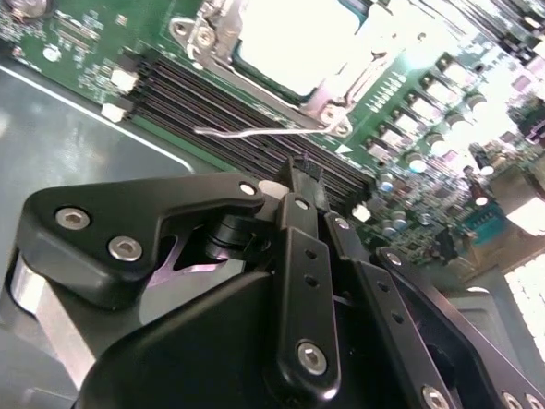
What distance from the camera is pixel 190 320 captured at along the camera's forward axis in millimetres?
69

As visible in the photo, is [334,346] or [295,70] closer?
[334,346]

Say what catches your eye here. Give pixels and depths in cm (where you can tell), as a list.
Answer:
- cpu cover (320,100): 17.7 cm
- thin wire locking lever (255,129)

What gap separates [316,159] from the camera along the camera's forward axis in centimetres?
20.7

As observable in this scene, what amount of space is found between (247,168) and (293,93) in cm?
5.6

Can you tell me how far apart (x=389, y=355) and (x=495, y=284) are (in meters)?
0.166

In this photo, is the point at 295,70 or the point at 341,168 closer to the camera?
the point at 295,70

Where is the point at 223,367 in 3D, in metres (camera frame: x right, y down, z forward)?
(-0.009, 0.028, 0.064)

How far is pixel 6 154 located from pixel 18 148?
1.1 centimetres

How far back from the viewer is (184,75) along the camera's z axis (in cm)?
18.0

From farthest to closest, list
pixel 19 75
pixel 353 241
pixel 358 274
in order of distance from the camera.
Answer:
pixel 19 75 > pixel 353 241 > pixel 358 274

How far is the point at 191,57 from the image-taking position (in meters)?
0.171

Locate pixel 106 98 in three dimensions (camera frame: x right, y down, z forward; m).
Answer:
(-0.090, -0.058, 0.197)

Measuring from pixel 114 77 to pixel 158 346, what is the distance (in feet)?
0.479

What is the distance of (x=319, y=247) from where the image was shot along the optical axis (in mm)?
101

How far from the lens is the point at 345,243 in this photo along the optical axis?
11.9 cm

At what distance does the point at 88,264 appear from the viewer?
2.66 inches

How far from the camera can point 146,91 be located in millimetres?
186
